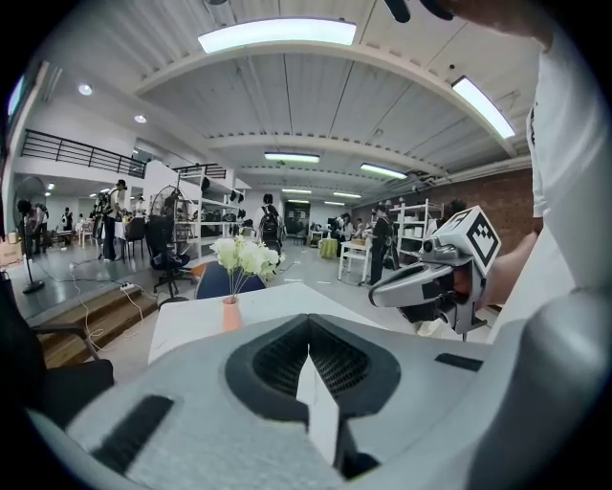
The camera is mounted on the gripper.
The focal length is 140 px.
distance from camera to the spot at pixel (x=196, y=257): 7.7 feet.
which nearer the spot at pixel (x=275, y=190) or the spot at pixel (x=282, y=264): The spot at pixel (x=282, y=264).
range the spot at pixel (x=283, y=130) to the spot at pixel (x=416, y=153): 9.4 feet.
